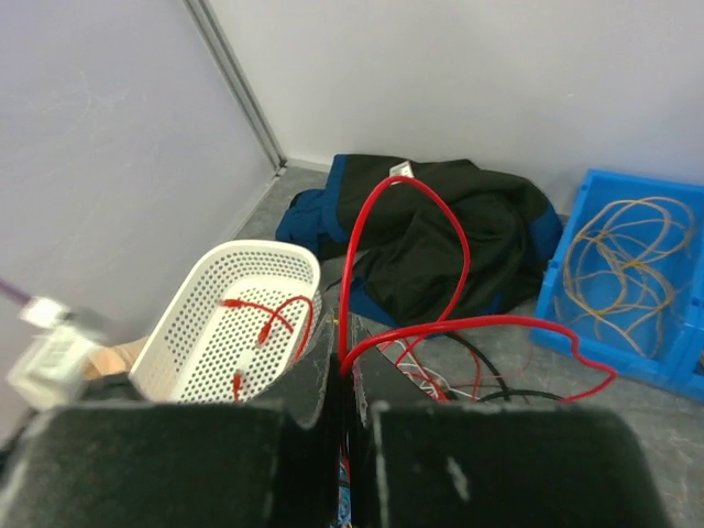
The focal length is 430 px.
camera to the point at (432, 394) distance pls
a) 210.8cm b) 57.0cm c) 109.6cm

b

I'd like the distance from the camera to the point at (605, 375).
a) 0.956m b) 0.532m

b

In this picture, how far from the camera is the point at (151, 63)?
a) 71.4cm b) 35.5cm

a

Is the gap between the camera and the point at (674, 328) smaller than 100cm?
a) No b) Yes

b

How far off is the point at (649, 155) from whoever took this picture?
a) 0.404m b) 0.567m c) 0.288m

b

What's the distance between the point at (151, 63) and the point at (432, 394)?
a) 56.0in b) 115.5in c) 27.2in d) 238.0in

c

